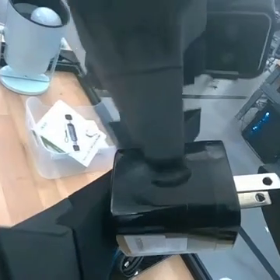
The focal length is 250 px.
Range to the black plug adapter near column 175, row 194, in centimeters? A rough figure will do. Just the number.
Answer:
8
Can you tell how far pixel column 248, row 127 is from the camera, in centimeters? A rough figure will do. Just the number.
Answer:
285
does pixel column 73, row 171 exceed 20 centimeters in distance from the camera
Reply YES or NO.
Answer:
YES
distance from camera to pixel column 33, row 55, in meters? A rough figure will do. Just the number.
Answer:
0.53
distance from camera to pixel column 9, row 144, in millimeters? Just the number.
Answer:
474
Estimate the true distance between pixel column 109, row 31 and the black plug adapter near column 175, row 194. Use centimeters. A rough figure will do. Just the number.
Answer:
7
